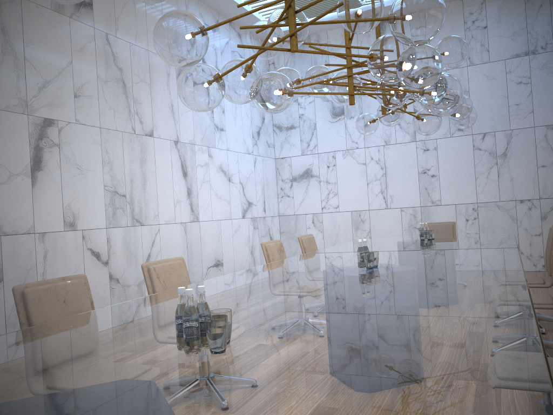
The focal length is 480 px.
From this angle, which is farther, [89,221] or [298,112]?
[298,112]

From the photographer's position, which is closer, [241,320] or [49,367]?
[49,367]

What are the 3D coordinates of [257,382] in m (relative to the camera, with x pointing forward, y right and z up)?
(1.27, -0.05, -0.46)

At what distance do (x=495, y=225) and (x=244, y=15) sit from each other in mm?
7440

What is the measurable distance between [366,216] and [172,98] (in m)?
4.50

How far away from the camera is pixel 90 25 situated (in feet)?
19.4

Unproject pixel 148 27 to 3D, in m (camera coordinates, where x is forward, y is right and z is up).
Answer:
(6.91, -1.84, 2.59)

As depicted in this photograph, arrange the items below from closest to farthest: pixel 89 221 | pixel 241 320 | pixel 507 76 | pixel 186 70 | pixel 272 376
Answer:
pixel 272 376, pixel 241 320, pixel 186 70, pixel 89 221, pixel 507 76

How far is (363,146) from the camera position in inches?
378

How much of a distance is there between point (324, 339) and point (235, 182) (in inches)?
288

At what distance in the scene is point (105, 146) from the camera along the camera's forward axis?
600cm

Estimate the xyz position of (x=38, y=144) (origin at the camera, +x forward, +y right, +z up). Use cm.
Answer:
(514, -255, 68)

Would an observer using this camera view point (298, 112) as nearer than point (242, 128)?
No

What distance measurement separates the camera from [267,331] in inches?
71.8

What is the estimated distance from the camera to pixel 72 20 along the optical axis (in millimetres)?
5669

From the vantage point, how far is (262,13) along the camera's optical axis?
9195 millimetres

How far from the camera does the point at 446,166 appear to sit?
8932mm

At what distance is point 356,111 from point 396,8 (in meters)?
7.40

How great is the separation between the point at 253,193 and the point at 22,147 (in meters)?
4.98

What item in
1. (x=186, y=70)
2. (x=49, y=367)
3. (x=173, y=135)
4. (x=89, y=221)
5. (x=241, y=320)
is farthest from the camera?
(x=173, y=135)

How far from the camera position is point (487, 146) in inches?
339

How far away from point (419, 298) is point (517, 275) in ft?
2.87

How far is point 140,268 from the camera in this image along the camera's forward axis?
642cm
